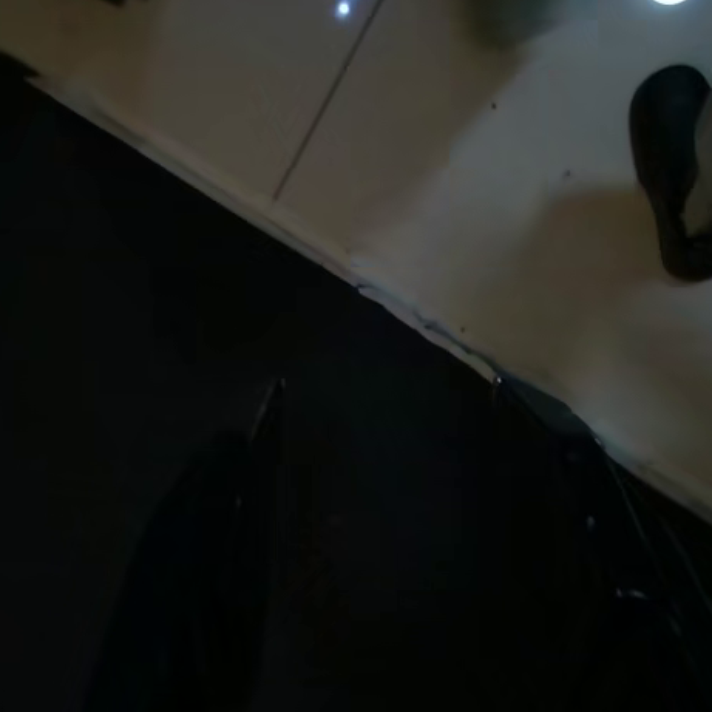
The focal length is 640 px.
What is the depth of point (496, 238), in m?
0.604
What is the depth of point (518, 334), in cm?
62.1
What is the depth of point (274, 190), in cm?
64.6
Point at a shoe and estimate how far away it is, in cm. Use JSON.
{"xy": [675, 173], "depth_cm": 55.0}
